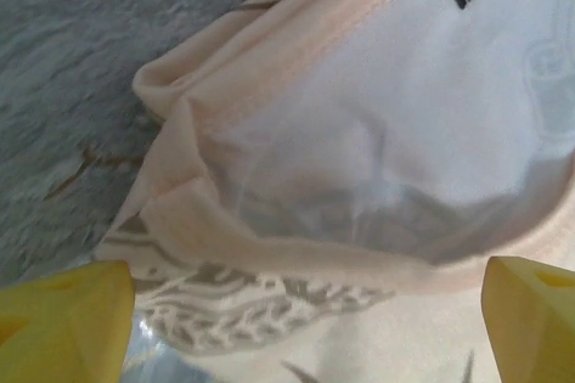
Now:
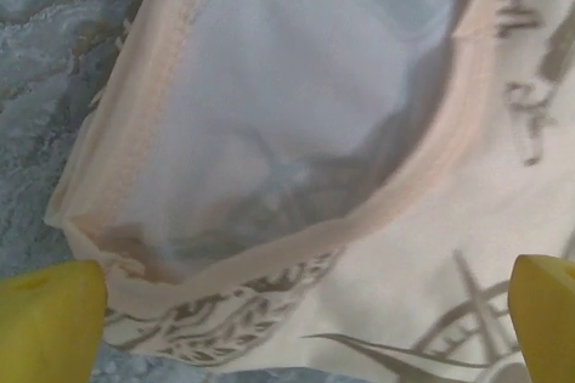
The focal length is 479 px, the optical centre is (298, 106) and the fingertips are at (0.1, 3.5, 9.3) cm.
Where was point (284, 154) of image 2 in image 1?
[391, 170]
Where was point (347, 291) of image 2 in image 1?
[359, 338]
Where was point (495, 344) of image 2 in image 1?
out of view
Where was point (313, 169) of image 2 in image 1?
[406, 200]
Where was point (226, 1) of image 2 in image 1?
out of view
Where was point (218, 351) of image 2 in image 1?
[204, 338]
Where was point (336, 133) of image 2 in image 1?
[447, 178]
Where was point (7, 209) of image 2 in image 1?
[87, 47]
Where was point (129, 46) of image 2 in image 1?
out of view
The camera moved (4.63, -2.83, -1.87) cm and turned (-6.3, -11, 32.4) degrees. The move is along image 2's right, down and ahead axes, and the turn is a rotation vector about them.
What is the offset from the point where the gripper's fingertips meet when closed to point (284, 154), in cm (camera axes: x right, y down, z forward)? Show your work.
In image 1: (391, 170)
Lens distortion: small
Corrected for the turn = (391, 170) rotated by (6.3, 11, -32.4) degrees = (493, 32)
Shift in x = 493 − 284 = 209 px
Pixels from centre = 493 − 298 = 195 px
Depth = (focal length × move right − pixels from centre × move ahead) ÷ shift = (479 × 4.63 − 195 × (-1.87)) ÷ 209 = (2217.77 − (-364.65)) ÷ 209 = 2582.42 ÷ 209 = 12.4 cm
Right of the camera = (x − centre x) × depth ÷ focal length = (284 − 298) × 12.4 ÷ 479 = -0.4 cm
Down from the camera = (y − centre y) × depth ÷ focal length = (154 − 106) × 12.4 ÷ 479 = 1.2 cm
From the fingertips = (right, down, depth) − fingertips = (-0.4, 1.2, 12.4) − (0.1, 3.5, 9.3) = (-0.5, -2.3, 3.1) cm
Between the fingers? no
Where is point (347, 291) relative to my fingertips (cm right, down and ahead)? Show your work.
In image 1: (359, 338)
Lens distortion: small
Corrected for the turn = (359, 338) rotated by (6.3, 11, -32.4) degrees = (553, 197)
Shift in x = 553 − 347 = 206 px
Pixels from centre = 553 − 298 = 255 px
Depth = (focal length × move right − pixels from centre × move ahead) ÷ shift = (479 × 4.63 − 255 × (-1.87)) ÷ 206 = (2217.77 − (-476.85)) ÷ 206 = 2694.62 ÷ 206 = 13.1 cm
Right of the camera = (x − centre x) × depth ÷ focal length = (347 − 298) × 13.1 ÷ 479 = 1.3 cm
Down from the camera = (y − centre y) × depth ÷ focal length = (291 − 106) × 13.1 ÷ 479 = 5.1 cm
From the fingertips = (right, down, depth) − fingertips = (1.3, 5.1, 13.1) − (0.1, 3.5, 9.3) = (1.2, 1.6, 3.8) cm
Between the fingers? no
